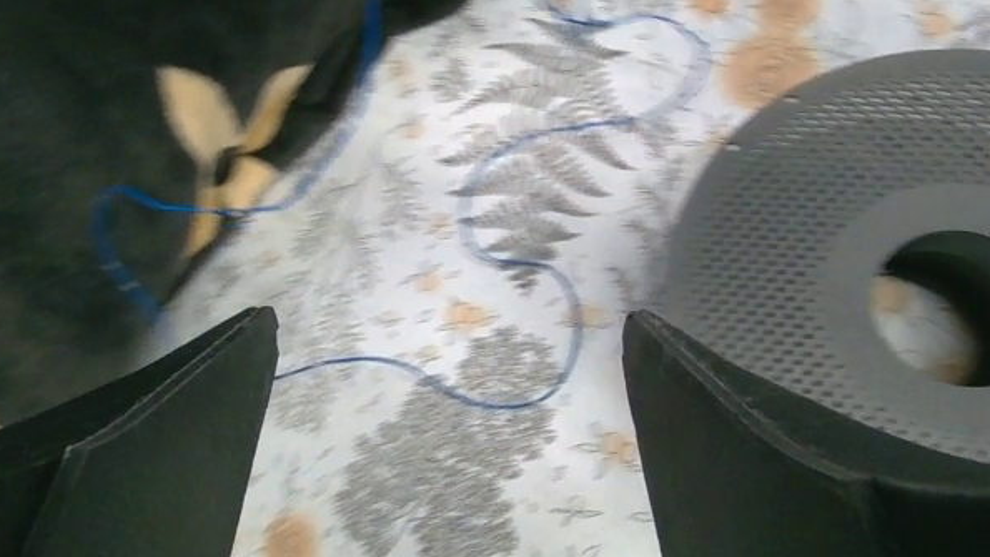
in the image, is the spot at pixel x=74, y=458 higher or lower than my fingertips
lower

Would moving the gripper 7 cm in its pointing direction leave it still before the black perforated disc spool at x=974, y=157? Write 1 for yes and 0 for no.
1

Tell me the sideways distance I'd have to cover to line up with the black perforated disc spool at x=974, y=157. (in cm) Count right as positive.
18.8

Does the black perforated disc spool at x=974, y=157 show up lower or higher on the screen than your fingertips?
higher

